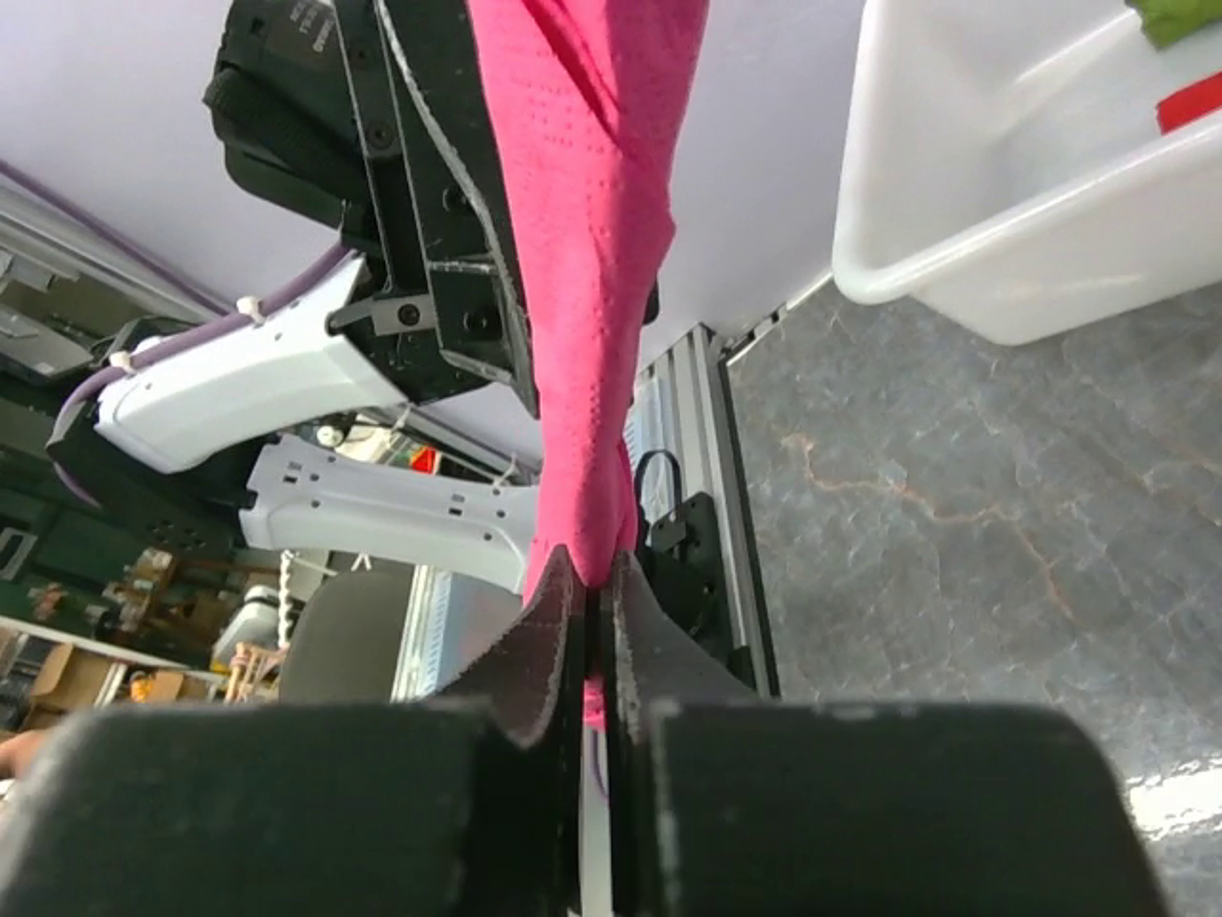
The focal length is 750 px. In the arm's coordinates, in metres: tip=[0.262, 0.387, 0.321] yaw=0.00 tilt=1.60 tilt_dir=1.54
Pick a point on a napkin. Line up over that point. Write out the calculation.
Napkin: pixel (573, 249)
Going straight down, the gripper lands at: (1168, 852)
Gap right in the picture ≈ 0.055 m (as if seen from straight overhead; perspective puts the point's pixel left of the landing spot)
Gap up in the picture ≈ -0.008 m (as if seen from straight overhead; perspective puts the point's pixel above the landing spot)
Picture right, in the arm's axes = (cos(yaw), sin(yaw)) = (cos(0.00), sin(0.00)) = (1.000, 0.000)
Picture up, in the arm's axes = (-sin(yaw), cos(yaw)) = (0.000, 1.000)
Move = gap right × picture right + gap up × picture up = 0.055 × (1.000, 0.000) + (-0.008) × (0.000, 1.000) = (0.055, -0.008) m
Goal = tip + move = (0.262, 0.387) + (0.055, -0.008) = (0.317, 0.379) m
Length of the move = √(0.055² + (-0.008)²) = 0.056 m
Lined up to begin with (within 0.02 m)? 0.056 ≥ 0.02, so no
